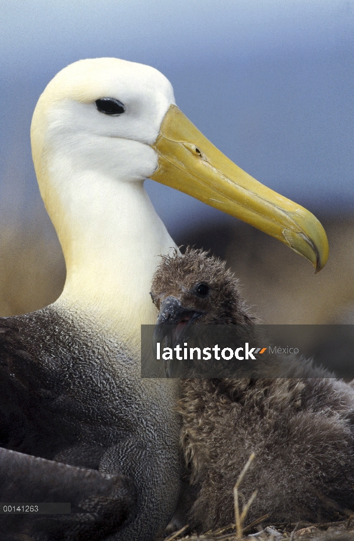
Range to the dry grass straw at x=246, y=505? I need it in cm.
Answer:
Approximately 61.4 cm.
